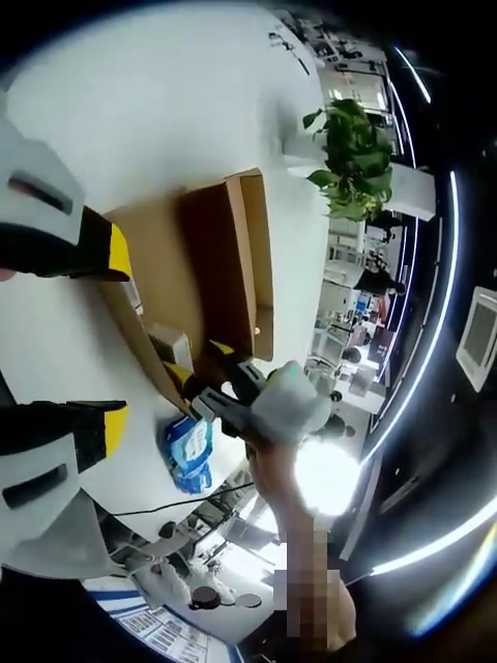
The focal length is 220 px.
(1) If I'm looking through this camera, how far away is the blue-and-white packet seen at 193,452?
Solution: About 42.6cm
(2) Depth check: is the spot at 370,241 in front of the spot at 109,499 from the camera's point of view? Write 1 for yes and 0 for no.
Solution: 0
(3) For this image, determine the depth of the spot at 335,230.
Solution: About 249.7cm
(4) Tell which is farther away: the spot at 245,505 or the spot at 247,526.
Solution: The spot at 245,505
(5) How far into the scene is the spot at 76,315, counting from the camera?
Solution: About 20.3cm
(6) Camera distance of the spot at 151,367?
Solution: About 28.0cm
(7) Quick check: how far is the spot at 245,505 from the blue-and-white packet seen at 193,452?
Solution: About 188.0cm
